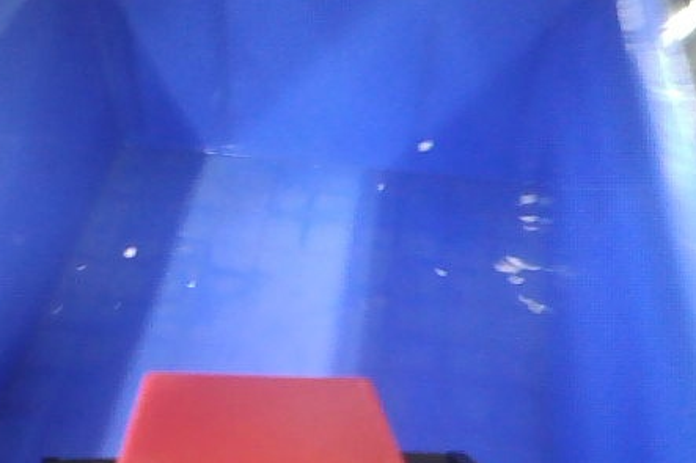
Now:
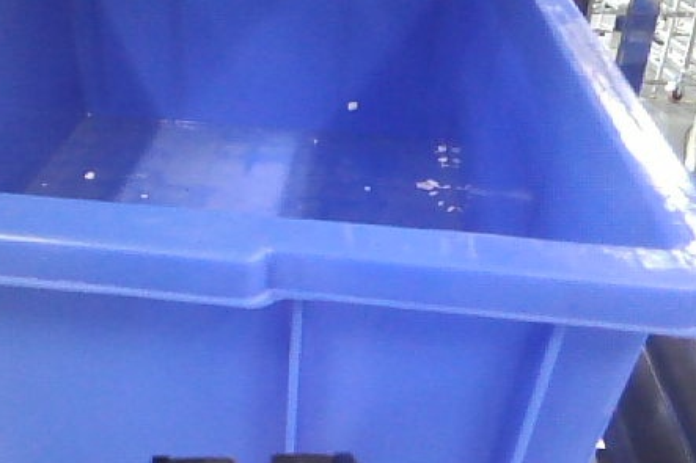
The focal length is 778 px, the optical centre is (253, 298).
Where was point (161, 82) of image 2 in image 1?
[205, 113]
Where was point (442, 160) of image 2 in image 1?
[528, 220]
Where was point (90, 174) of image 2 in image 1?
[131, 251]
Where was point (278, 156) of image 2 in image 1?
[339, 212]
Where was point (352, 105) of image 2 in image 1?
[425, 146]
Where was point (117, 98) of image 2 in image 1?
[156, 128]
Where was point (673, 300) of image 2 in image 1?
out of view
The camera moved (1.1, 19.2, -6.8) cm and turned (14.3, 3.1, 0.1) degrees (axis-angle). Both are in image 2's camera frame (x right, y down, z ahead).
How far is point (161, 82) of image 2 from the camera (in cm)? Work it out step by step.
Same point in image 1: (205, 113)
Lens distortion: small
Without the rotation = (205, 113) rotated by (-14.3, -3.1, -0.1) degrees = (164, 310)
Parallax in y = 310 − 82 = 228 px
Pixels from centre = 310 − 298 = 12 px
Depth = (focal length × move down − pixels from centre × move ahead) / parallax = (778 × 19.2 − 12 × (-6.8)) / 228 = (14937.6 − (-81.6)) / 228 = 15019.2 / 228 = 65.9 cm
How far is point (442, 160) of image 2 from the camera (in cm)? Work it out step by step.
Same point in image 1: (528, 220)
Lens distortion: small
Without the rotation = (528, 220) rotated by (-14.3, -3.1, -0.1) degrees = (483, 415)
Parallax in y = 415 − 160 = 255 px
Pixels from centre = 415 − 298 = 117 px
Depth = (focal length × move down − pixels from centre × move ahead) / parallax = (778 × 19.2 − 117 × (-6.8)) / 255 = (14937.6 − (-795.6)) / 255 = 15733.2 / 255 = 61.7 cm
